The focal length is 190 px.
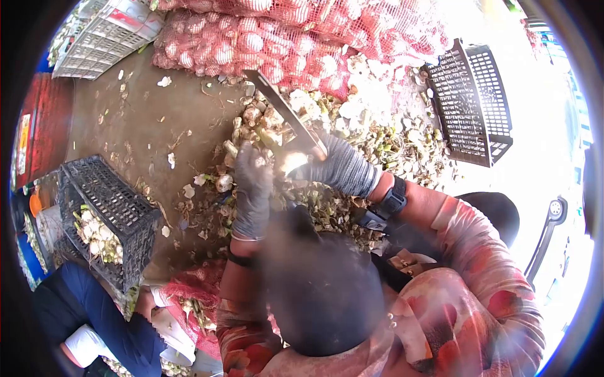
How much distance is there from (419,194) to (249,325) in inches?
13.99

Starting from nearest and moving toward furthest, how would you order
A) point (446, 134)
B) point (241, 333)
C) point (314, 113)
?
point (241, 333) < point (314, 113) < point (446, 134)

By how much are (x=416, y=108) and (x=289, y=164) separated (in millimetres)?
559

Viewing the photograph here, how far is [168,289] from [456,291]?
729 millimetres

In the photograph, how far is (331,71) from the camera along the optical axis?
370 mm

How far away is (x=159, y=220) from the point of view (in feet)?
1.775

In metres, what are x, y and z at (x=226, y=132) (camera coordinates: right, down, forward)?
(-0.217, -0.167, 0.497)

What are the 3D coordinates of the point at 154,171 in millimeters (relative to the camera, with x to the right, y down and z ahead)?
(-492, -68, 497)

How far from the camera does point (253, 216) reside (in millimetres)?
282

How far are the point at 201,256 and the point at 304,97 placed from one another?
1.982ft

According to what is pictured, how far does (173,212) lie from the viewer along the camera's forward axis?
53.8 centimetres

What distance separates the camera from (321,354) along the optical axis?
0.141 metres

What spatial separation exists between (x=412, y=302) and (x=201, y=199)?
57.6 cm

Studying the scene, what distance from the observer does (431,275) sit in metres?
0.188

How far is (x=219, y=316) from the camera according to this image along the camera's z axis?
0.279m

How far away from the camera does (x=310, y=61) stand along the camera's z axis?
0.353m

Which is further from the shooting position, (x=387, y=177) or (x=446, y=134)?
(x=446, y=134)

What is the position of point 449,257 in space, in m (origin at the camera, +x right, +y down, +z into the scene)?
(0.238, 0.106, 0.235)

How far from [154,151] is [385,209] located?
2.183 ft

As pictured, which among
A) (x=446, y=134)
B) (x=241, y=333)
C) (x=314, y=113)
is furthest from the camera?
(x=446, y=134)

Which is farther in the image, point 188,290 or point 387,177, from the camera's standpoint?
point 188,290

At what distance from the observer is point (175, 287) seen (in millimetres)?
472

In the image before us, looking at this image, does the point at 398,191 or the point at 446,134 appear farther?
the point at 446,134
